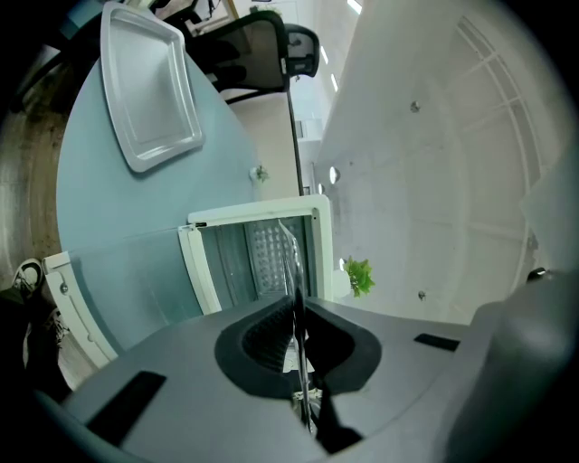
**Is the surface at 375,250 nearer to the camera than the surface at 261,111, or the other way round?**
the surface at 261,111

**Which is nearer in depth, the surface at 398,218 or the surface at 382,210?**
the surface at 398,218

**I'd like the distance from the camera to the surface at 374,211. No need to be exact. Spell it out.**
twelve feet

**The surface at 377,259 is how far from the camera? No need to be exact. Spell it out.**
thirteen feet

